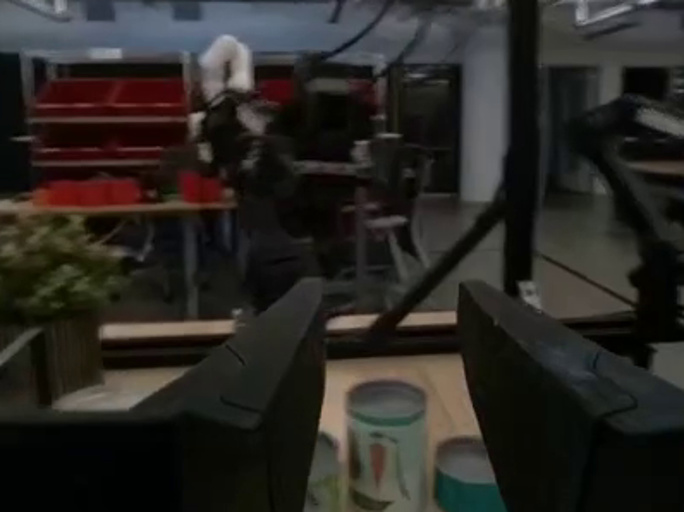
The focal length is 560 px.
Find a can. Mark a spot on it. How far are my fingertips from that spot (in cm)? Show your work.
Where the fingertips would meet: pixel (404, 311), depth ≈ 11.0 cm
Can: pixel (389, 432), depth ≈ 41.4 cm
Forward = object depth - fingertip depth = 41.4 - 11.0 = 30.4 cm
Right of the fingertips ≈ 1.7 cm
Down from the fingertips ≈ 14.4 cm
Total distance = √(forward² + right² + down²) = √(30.4² + 1.7² + 14.4²) = 33.7 cm
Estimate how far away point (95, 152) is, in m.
3.47
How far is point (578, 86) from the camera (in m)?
5.35
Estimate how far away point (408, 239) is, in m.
3.18
